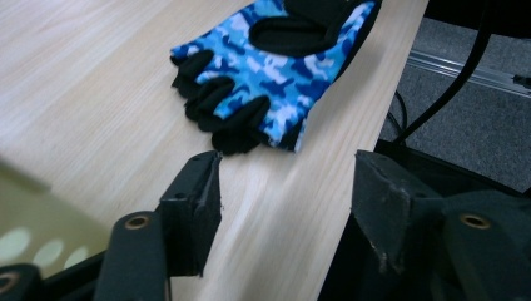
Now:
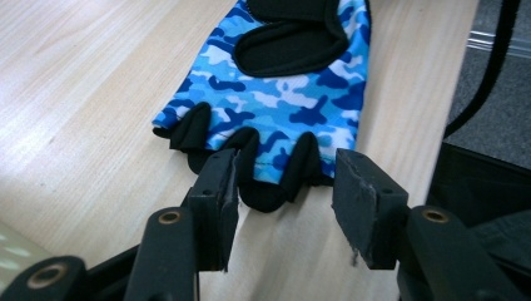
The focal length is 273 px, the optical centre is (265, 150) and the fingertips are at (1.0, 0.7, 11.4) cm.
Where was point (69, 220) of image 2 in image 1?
[66, 171]
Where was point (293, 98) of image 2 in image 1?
[271, 71]
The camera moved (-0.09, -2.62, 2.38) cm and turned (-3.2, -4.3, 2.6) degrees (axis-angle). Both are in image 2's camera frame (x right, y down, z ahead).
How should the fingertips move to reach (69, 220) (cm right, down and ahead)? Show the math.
In image 1: (66, 171)
Lens distortion: small
Corrected for the turn = (66, 171) rotated by (3.2, 4.3, -2.6) degrees = (97, 163)
Parallax in y = 163 − 220 = -57 px
Pixels from centre = 163 − 150 = 13 px
Depth = (focal length × move down − pixels from centre × move ahead) / parallax = (273 × (-2.62) − 13 × 2.38) / (-57) = (-715.26 − 30.94) / (-57) = -746.2 / (-57) = 13.1 cm
Right of the camera = (x − centre x) × depth / focal length = (69 − 265) × 13.1 / 273 = -9.4 cm
Down from the camera = (y − centre y) × depth / focal length = (220 − 150) × 13.1 / 273 = 3.4 cm
From the fingertips = (right, down, depth) − fingertips = (-9.4, 3.4, 13.1) − (1.0, 0.7, 11.4) = (-10.4, 2.7, 1.7) cm
Between the fingers? no
